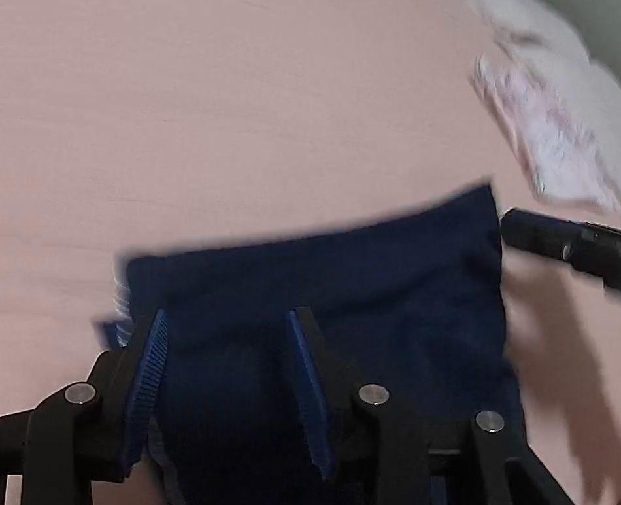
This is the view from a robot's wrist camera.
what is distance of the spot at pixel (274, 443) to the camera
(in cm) The spot at pixel (274, 443) sits about 12.4 centimetres away.
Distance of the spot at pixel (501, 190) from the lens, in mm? 281 millimetres or so.
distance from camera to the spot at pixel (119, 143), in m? Roughly 0.149 metres from the viewpoint.
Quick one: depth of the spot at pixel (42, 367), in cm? Roughly 10.1 centimetres.
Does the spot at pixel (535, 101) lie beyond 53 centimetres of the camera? no
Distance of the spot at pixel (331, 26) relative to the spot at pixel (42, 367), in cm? It's about 30.1 centimetres.
